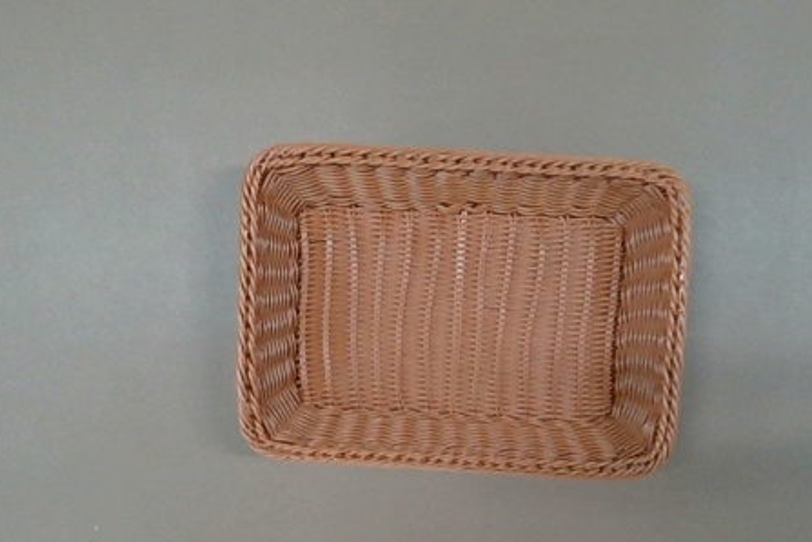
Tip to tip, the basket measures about 34.2 centimetres.
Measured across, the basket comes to 24.1 centimetres.
